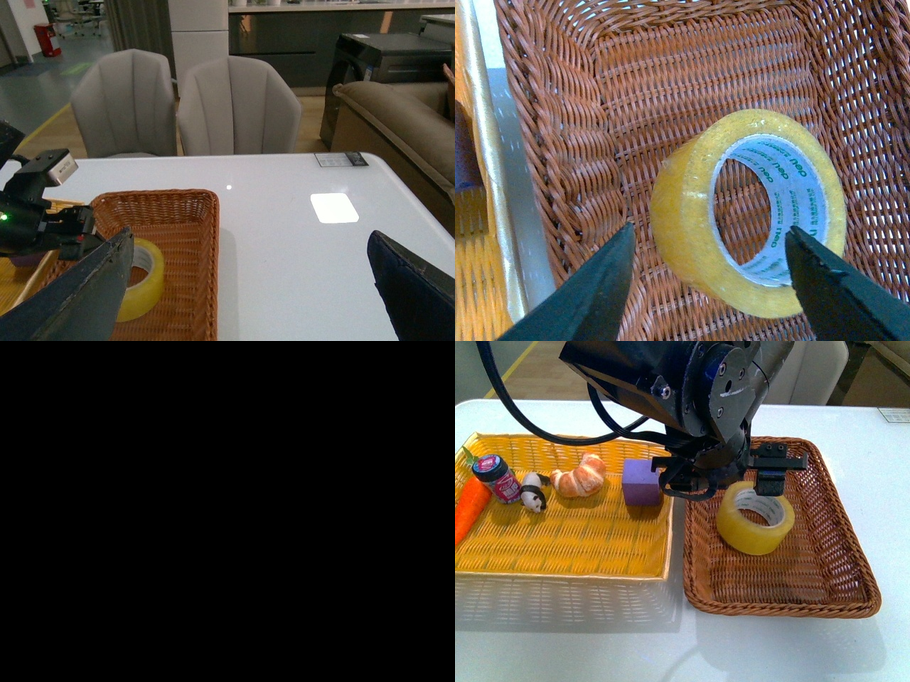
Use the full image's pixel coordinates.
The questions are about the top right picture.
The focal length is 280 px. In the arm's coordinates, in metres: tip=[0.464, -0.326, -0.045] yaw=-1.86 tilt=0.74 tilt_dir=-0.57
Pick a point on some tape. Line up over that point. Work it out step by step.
Tape: at (690, 213)
Spot straight below the gripper: (679, 232)
Error right in the picture ~ 0.005 m
Error up in the picture ~ 0.010 m
Picture right, in the arm's axes = (cos(yaw), sin(yaw)) = (cos(-1.86), sin(-1.86)) = (-0.285, -0.958)
Picture up, in the arm's axes = (-sin(yaw), cos(yaw)) = (0.958, -0.285)
Move = error right * picture right + error up * picture up = 0.005 * (-0.285, -0.958) + 0.010 * (0.958, -0.285) = (0.008, -0.008) m
Goal = tip + move = (0.464, -0.326) + (0.008, -0.008) = (0.472, -0.334) m
Distance to move = sqrt(0.008**2 + (-0.008)**2) = 0.011 m
Already lined up (within 0.02 m)? 0.011 < 0.02, so yes
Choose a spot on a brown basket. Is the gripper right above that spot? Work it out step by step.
Brown basket: at (668, 71)
Spot straight below the gripper: (679, 232)
Error right in the picture ~ 0.003 m
Error up in the picture ~ 0.117 m
Picture right, in the arm's axes = (cos(yaw), sin(yaw)) = (cos(-1.86), sin(-1.86)) = (-0.285, -0.958)
Picture up, in the arm's axes = (-sin(yaw), cos(yaw)) = (0.958, -0.285)
Move = error right * picture right + error up * picture up = 0.003 * (-0.285, -0.958) + 0.117 * (0.958, -0.285) = (0.111, -0.036) m
Goal = tip + move = (0.464, -0.326) + (0.111, -0.036) = (0.575, -0.362) m
Distance to move = sqrt(0.111**2 + (-0.036)**2) = 0.117 m
Lined up (within 0.02 m)? 0.117 >= 0.02, so no
